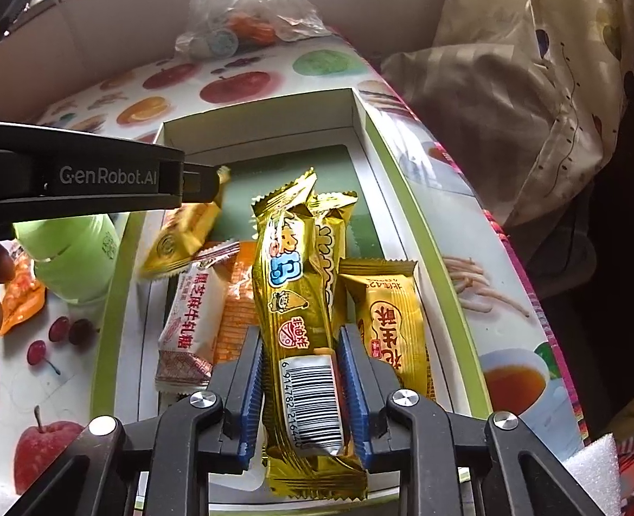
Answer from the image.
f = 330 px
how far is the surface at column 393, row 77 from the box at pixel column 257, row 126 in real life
42.0cm
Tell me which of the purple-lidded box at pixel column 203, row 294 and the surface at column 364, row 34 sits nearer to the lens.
not found
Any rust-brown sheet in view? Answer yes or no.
no
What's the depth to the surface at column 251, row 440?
7.4cm
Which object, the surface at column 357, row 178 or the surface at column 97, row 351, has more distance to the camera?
the surface at column 357, row 178
